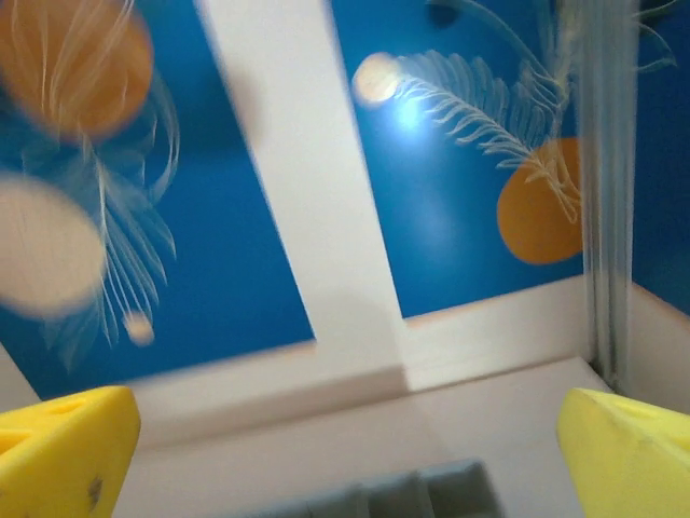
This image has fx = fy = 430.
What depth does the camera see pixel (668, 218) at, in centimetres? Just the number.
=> 45.5
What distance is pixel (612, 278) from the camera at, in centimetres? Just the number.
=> 55.8
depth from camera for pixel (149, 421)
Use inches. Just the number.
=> 25.7
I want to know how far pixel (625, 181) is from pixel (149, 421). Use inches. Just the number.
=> 29.1
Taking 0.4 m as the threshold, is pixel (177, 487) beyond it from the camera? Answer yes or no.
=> Yes.
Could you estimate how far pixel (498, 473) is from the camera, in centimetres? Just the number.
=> 47.4
